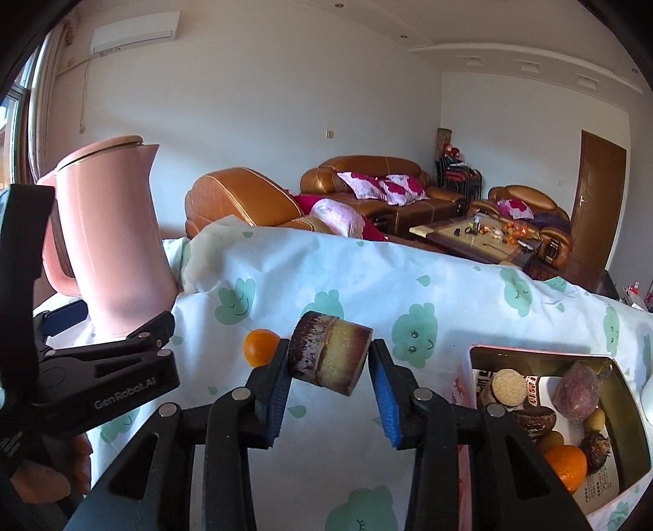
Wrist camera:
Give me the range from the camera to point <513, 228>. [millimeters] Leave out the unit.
1625

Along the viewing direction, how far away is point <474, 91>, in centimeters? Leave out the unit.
281.3

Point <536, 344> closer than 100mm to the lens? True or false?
False.

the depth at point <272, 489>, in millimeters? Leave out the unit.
111

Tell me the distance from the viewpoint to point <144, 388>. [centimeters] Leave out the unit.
8.9

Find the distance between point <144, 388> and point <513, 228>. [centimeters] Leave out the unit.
227.3

